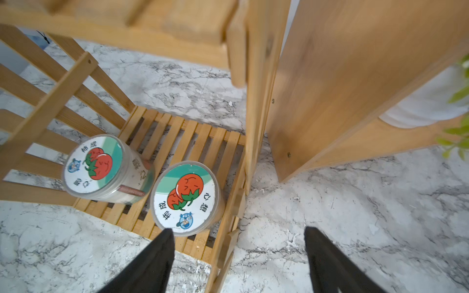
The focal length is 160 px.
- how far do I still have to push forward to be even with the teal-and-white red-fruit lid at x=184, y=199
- About 83mm.
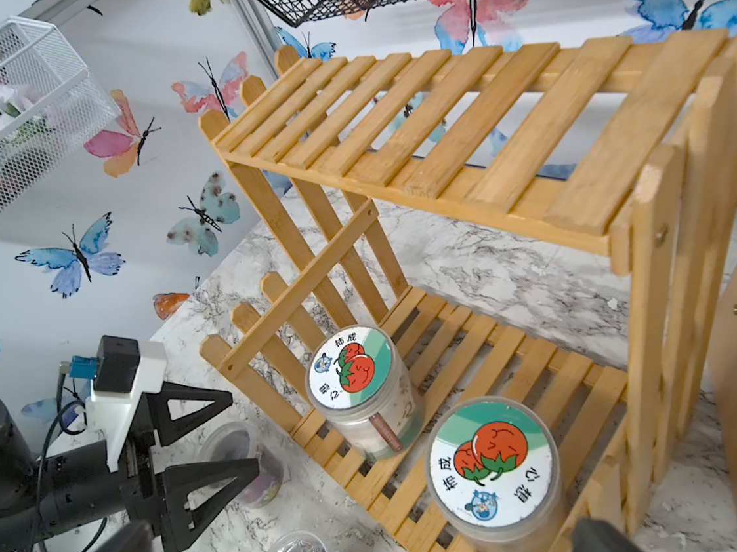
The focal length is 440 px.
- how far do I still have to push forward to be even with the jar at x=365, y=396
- About 217mm.
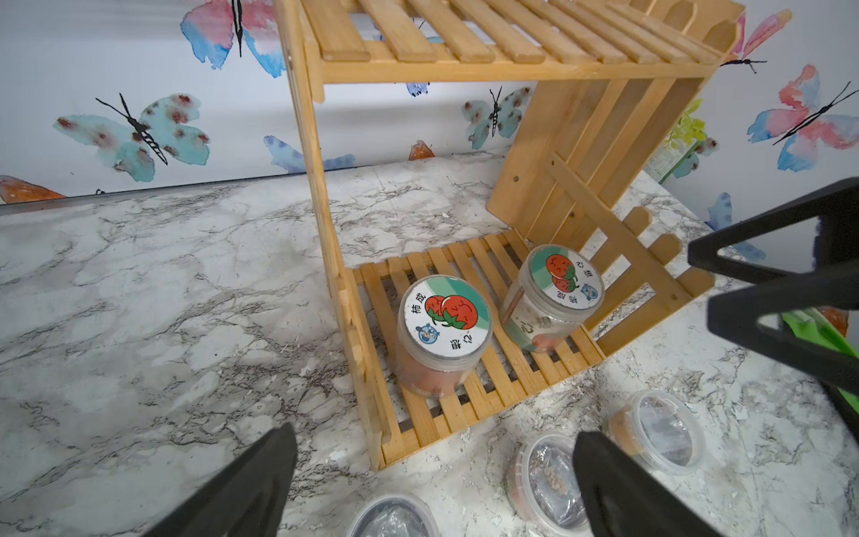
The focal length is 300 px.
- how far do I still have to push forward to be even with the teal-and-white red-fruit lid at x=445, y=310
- About 158mm.
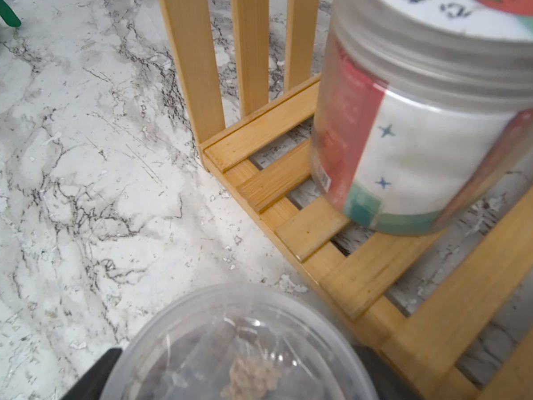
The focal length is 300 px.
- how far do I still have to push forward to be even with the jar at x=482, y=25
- About 24mm.
